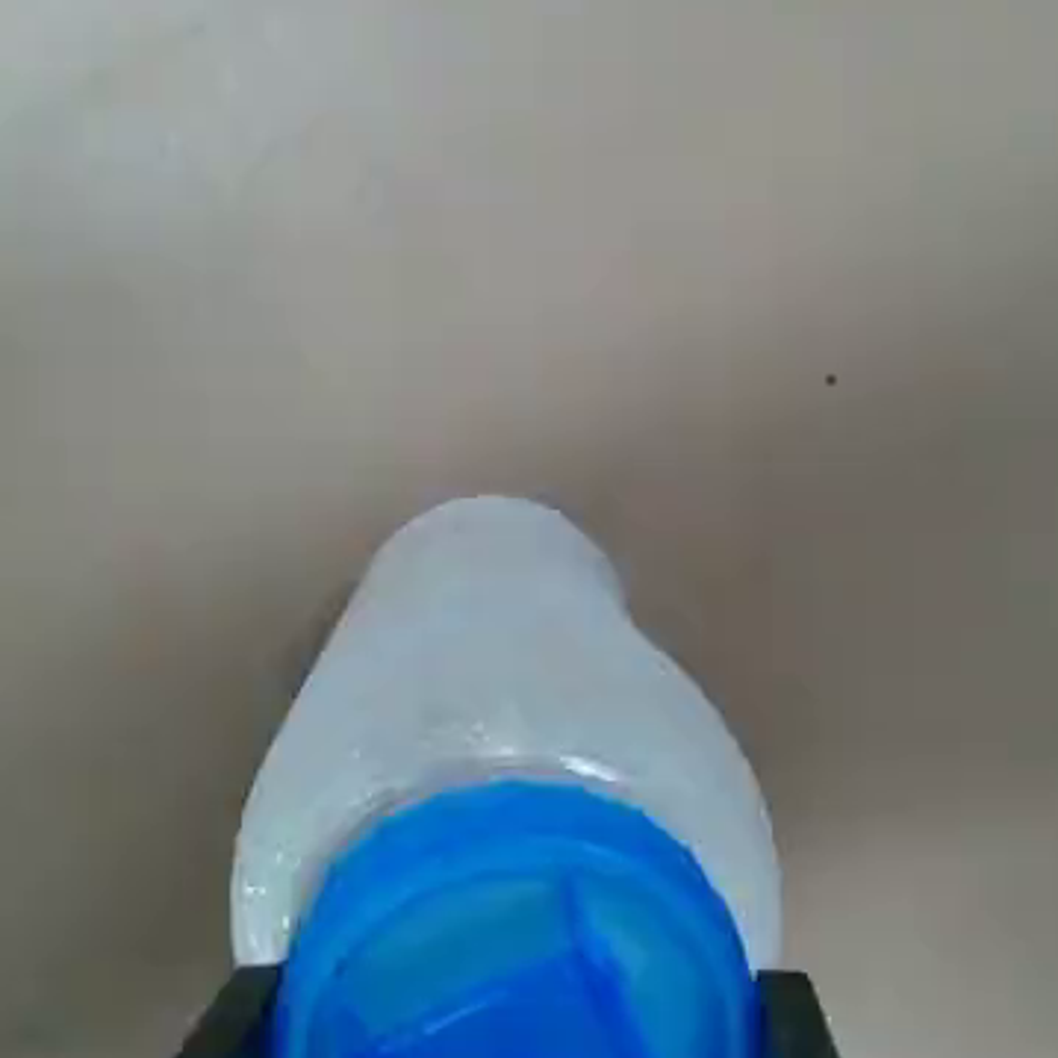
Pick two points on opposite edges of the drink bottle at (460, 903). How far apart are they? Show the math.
Actual span ≈ 8.0 cm
Edges: (235, 868), (777, 953)
Span in pixels = √((777 − 235)² + (953 − 868)²) = 549 px
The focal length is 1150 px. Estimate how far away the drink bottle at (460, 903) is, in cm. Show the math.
Distance = focal length × actual span ÷ span in pixels = 1150 × 8.0 ÷ 549 = 16.8 cm
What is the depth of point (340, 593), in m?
0.397
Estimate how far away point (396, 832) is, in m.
0.147
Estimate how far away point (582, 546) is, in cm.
37.0
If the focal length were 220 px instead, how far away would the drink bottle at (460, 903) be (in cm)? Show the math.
Distance = focal length × actual span ÷ span in pixels = 220 × 8.0 ÷ 549 = 3.2 cm
